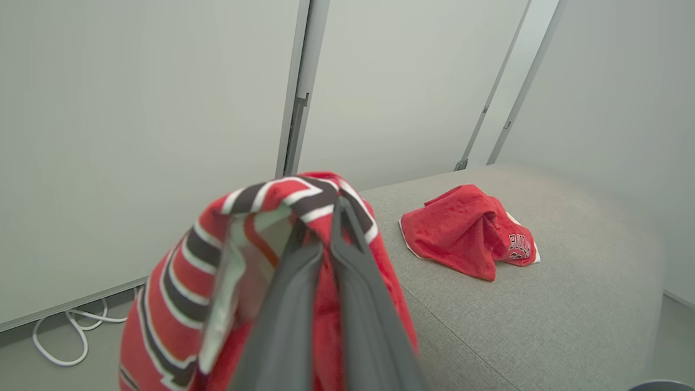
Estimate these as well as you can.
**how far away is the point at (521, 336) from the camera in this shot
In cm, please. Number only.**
38.8

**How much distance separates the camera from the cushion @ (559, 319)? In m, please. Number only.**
0.420

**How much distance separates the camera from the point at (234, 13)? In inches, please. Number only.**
20.8

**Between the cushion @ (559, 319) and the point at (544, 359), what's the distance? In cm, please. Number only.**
8.0

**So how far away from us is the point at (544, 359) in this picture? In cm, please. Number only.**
36.7

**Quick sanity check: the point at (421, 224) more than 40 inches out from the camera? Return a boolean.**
false

